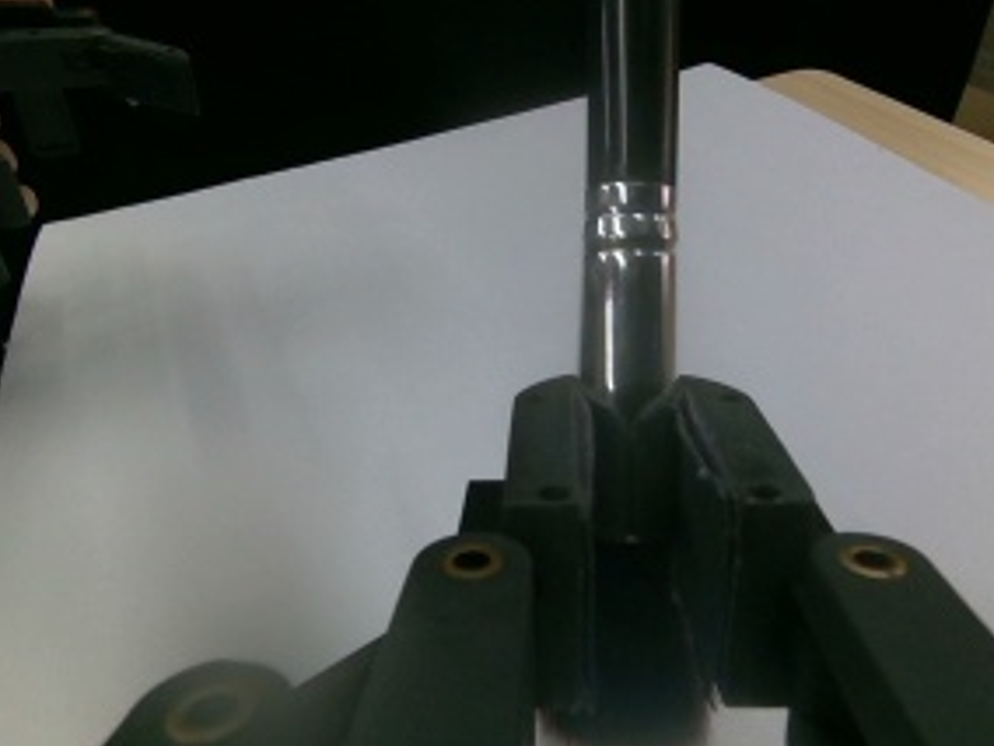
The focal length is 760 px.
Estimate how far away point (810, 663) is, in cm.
7.0
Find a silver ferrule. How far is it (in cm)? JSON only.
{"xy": [628, 218], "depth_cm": 8.0}
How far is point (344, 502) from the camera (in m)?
0.286
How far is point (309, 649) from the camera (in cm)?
24.0
